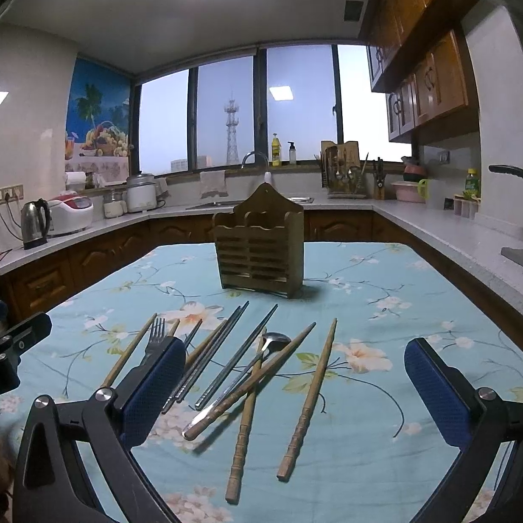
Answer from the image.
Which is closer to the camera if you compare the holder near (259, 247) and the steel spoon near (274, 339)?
The steel spoon.
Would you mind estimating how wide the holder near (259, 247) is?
16 cm.
